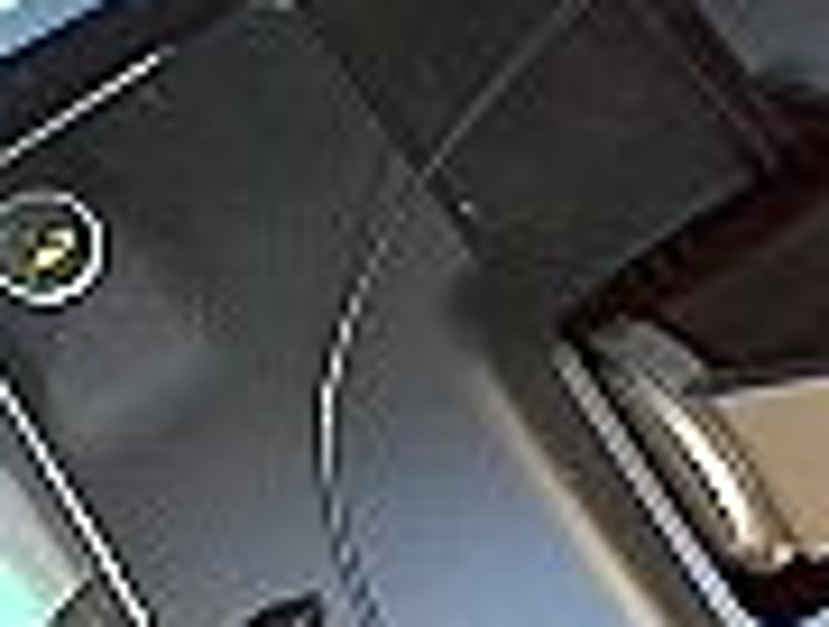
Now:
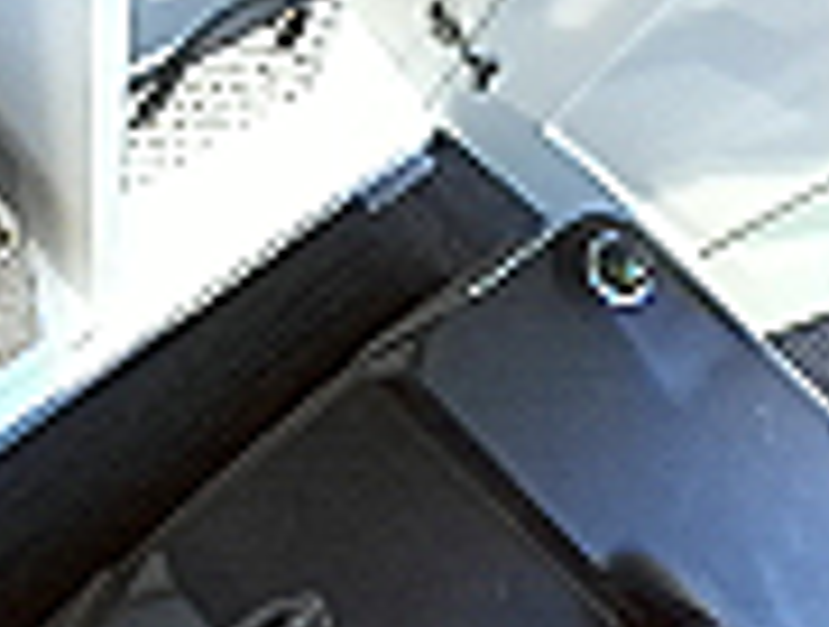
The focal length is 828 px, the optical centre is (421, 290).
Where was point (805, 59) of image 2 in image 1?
out of view
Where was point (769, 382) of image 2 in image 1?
out of view
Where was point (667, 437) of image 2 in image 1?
out of view
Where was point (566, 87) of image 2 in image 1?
out of view
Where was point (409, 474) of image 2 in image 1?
out of view
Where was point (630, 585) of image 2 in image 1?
[787, 103]
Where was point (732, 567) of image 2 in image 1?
out of view
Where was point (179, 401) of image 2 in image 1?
out of view
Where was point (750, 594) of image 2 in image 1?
out of view
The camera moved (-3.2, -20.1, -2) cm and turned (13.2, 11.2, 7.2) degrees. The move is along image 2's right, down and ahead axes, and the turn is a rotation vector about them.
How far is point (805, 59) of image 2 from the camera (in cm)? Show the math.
Match in image 1: out of view, so can't triangulate
Depth by eye ≈ 59.0 cm
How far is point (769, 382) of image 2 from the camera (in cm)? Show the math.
Match in image 1: out of view, so can't triangulate
Depth by eye ≈ 62.4 cm
